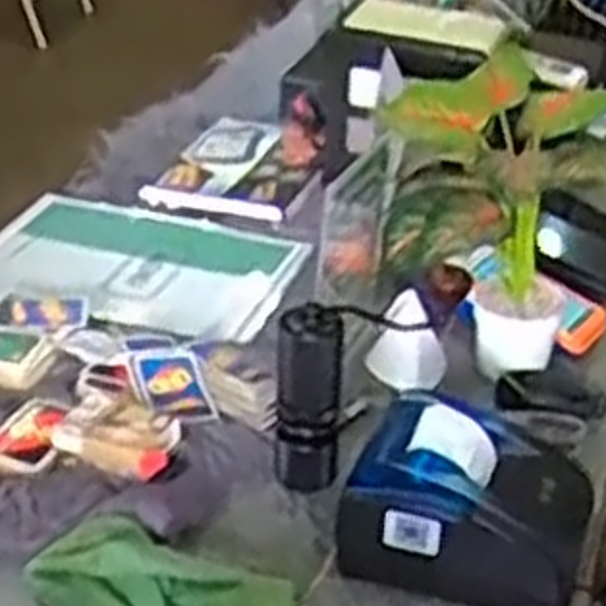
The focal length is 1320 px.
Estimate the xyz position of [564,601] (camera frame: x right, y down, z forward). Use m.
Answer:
(0.194, 0.222, 0.961)

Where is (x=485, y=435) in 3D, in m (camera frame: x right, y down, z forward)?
(0.139, 0.101, 0.997)

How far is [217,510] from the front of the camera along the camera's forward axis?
3.549ft

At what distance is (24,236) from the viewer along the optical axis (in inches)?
59.25

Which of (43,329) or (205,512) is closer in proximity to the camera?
(205,512)

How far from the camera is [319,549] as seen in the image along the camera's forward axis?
40.50 inches

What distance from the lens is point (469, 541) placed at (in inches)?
37.85

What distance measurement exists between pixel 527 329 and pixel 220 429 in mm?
303

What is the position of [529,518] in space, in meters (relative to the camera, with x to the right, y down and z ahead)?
(0.172, 0.163, 0.985)

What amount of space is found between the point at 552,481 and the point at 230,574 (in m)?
0.25

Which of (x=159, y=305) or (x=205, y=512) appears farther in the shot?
(x=159, y=305)

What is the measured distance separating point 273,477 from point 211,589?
0.17 meters

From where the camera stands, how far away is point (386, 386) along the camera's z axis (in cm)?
121.6

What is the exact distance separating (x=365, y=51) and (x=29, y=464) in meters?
0.63

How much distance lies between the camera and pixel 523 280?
1251 millimetres

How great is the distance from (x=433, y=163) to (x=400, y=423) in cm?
32.8

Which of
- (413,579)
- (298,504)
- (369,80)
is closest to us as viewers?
(413,579)

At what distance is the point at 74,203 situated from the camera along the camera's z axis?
151.8cm

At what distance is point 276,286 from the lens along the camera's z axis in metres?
1.38

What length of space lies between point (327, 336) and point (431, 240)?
6.71 inches

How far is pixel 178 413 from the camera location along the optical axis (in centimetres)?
113.3

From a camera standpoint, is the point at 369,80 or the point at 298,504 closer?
the point at 298,504

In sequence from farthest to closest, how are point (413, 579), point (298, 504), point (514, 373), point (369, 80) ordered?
point (369, 80), point (514, 373), point (298, 504), point (413, 579)
